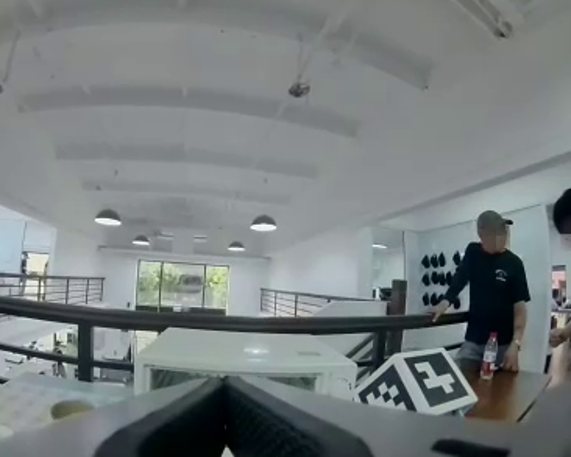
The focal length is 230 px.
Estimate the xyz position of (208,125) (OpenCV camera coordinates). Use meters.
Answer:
(-1.185, -1.729, 3.633)

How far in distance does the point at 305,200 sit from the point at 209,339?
5.67 metres

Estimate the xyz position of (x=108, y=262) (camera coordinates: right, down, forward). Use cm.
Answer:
(-516.1, 92.7, 561.4)

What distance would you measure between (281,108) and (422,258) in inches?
151.66

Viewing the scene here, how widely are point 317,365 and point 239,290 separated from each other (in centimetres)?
712.2

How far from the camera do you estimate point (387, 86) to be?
2931 millimetres

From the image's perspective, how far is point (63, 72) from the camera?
1.93 meters

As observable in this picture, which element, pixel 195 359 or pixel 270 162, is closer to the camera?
pixel 195 359

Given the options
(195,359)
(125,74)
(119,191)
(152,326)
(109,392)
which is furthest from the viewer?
(119,191)

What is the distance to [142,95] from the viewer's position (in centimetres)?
279.8

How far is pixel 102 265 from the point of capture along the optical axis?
18.131ft

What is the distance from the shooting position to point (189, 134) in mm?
3789

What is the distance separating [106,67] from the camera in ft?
7.06

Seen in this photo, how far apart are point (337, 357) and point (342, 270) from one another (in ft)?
14.24

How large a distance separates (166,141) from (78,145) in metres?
1.79

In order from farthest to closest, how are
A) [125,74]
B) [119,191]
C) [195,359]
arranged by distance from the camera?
[119,191]
[125,74]
[195,359]

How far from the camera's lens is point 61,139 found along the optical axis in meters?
3.01

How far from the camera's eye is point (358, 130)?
392.2 centimetres

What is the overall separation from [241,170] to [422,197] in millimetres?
3342

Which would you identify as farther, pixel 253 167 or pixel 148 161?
pixel 253 167

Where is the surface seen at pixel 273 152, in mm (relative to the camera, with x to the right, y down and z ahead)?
(-186, -1456, 4509)

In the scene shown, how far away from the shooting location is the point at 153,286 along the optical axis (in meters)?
6.13

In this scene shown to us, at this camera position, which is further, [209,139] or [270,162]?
[270,162]
